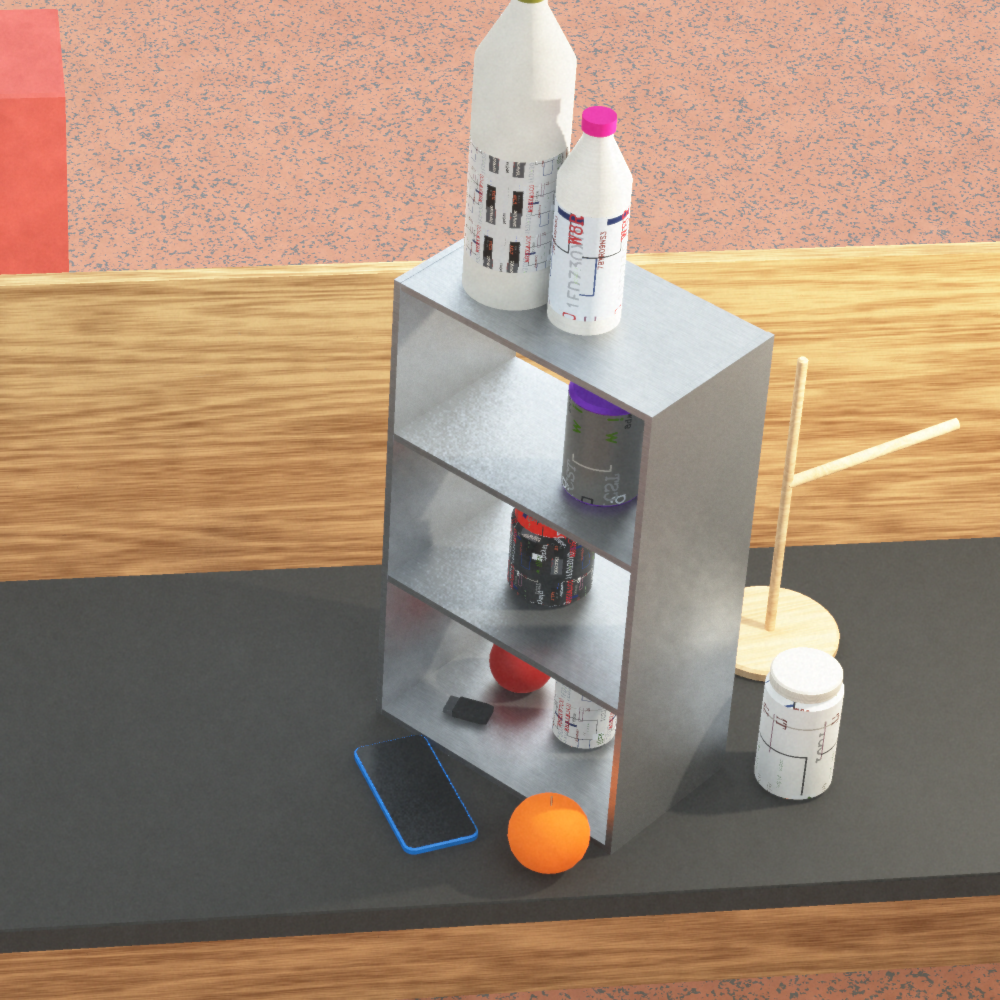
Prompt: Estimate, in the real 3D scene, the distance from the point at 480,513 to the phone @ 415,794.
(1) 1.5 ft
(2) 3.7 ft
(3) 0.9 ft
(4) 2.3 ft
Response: 3

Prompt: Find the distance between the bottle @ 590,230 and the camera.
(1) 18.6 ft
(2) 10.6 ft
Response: 2

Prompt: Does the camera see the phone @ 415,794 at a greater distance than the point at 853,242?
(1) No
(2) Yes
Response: 1

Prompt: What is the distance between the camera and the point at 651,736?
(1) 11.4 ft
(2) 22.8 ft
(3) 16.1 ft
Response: 1

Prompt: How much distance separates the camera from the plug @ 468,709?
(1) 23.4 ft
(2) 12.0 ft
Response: 2

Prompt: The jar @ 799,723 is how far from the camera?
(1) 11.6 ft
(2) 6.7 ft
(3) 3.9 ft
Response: 1

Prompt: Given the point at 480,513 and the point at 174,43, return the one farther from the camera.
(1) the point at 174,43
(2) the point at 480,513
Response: 1

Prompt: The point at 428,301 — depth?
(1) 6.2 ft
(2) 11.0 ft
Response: 2

